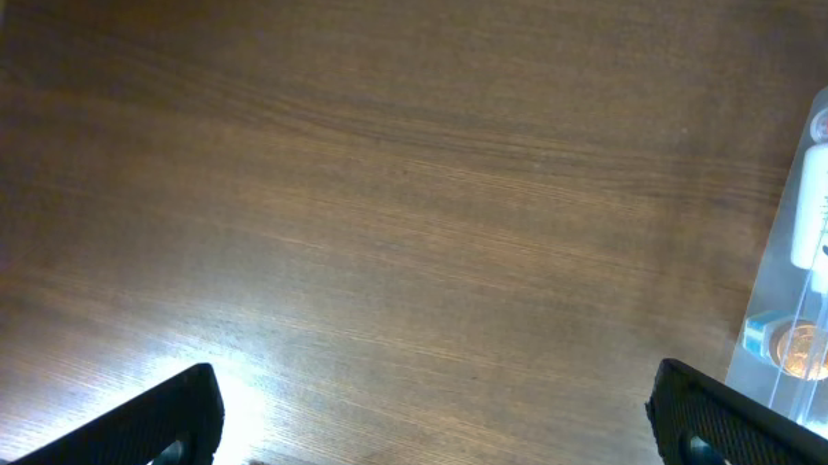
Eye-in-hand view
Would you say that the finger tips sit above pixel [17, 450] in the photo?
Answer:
Yes.
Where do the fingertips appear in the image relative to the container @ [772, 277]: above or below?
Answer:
Below.
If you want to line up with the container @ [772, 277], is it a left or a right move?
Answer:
Right.
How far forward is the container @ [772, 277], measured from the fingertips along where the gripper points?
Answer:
Roughly 0.231m.
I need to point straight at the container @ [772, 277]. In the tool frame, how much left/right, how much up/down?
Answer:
0.267m to the right and 0.120m down.
